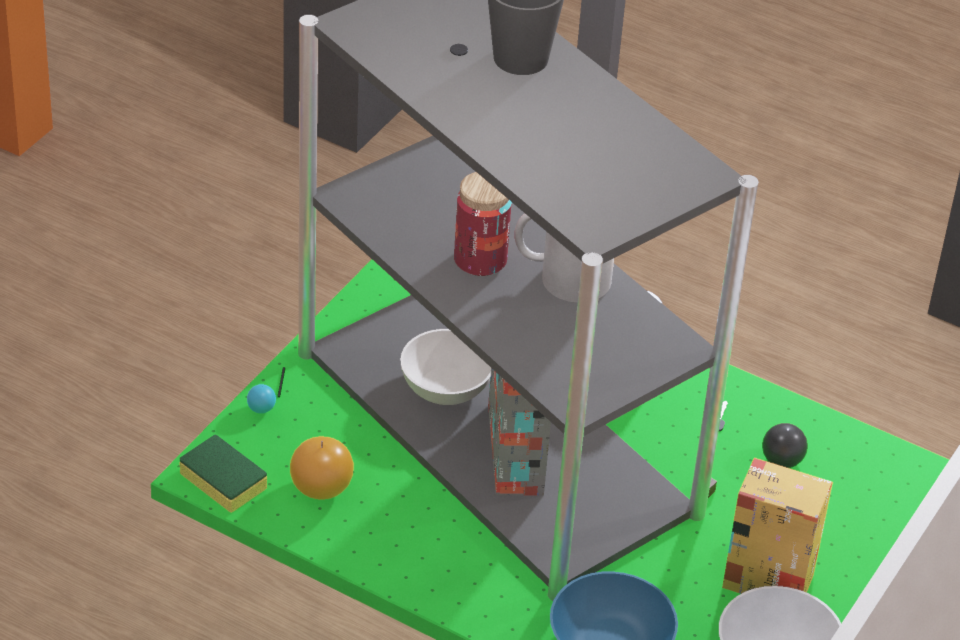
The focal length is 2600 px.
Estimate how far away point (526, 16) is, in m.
2.863
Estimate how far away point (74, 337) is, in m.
4.326
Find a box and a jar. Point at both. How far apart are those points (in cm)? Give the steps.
Box: pixel (776, 529), depth: about 299.0 cm
Jar: pixel (481, 227), depth: about 300.7 cm
Gap in the image plane: about 48.6 cm
Depth gap = 300.7 - 299.0 = 1.7 cm
Distance = sqrt(gap in the image plane^2 + depth gap^2) = sqrt(48.6^2 + 1.7^2) = 48.6 cm
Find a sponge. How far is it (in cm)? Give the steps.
Position in the image: (223, 473)
Edge pixels: (192, 449), (253, 496)
Apparent size = sqrt((253 - 192)^2 + (496 - 449)^2) = 77 px
Actual size: about 9.8 cm
Depth = focal length * actual size / apparent size = 2600 * 9.8 / 77 = 330.9 cm
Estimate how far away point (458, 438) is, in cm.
322.7
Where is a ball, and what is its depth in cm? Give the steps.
Position in the image: (785, 445)
Edge pixels: (762, 445), (807, 445)
Apparent size = 807 - 762 = 45 px
Actual size: about 5.5 cm
Depth = focal length * actual size / apparent size = 2600 * 5.5 / 45 = 317.8 cm
